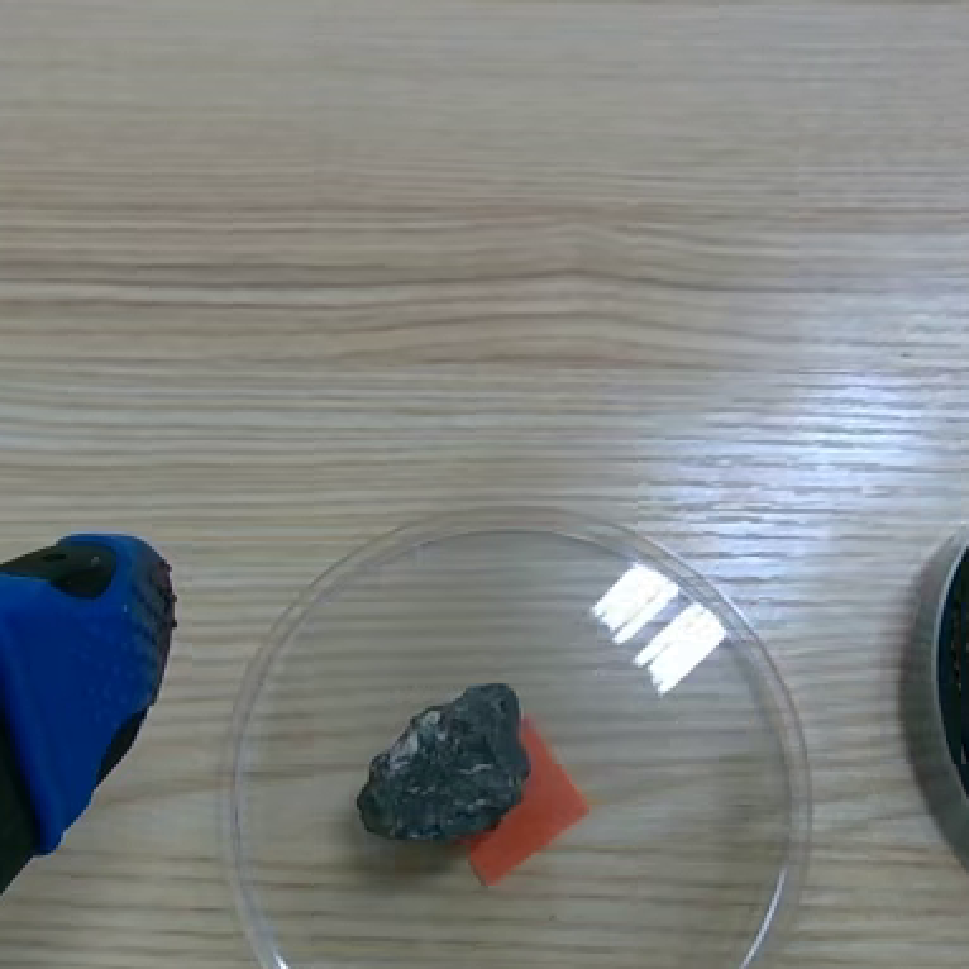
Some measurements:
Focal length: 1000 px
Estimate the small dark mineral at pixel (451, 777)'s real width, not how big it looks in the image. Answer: 1.0 inches
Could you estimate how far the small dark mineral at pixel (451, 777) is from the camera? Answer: 5.8 inches
